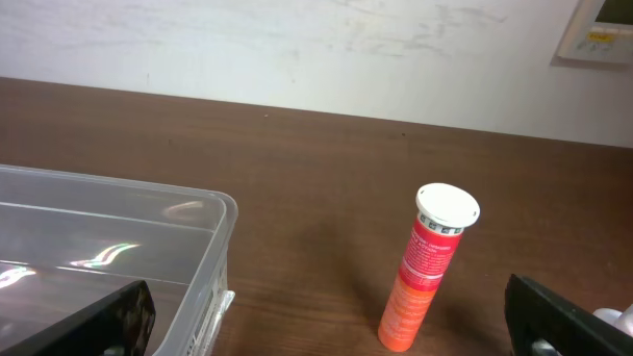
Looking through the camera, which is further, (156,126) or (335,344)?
(156,126)

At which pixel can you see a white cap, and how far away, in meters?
[448, 204], 0.186 meters

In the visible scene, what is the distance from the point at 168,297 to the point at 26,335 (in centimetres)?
9.5

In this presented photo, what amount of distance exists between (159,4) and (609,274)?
703 millimetres

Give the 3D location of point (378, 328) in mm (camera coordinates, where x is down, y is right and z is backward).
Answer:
(120, 49, -269)

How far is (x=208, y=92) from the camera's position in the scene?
620mm

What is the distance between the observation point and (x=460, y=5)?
51.6cm

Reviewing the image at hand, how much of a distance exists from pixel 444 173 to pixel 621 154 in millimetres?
367

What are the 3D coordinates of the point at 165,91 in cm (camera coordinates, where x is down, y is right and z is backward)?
(-16.2, -28.2, -62.4)

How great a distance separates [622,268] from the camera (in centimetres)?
35.2

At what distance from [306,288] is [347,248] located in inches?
2.61

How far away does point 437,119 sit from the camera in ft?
2.030

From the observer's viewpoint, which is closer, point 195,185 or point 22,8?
point 195,185

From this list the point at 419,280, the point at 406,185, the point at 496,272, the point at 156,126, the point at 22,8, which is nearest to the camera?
the point at 419,280

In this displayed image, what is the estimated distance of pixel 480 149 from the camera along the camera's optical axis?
553 mm

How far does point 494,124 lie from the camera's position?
2.018 ft

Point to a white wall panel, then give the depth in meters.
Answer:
[610,20], 0.501 meters

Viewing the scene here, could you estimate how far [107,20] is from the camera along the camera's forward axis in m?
0.563

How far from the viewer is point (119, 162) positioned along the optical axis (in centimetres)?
43.2
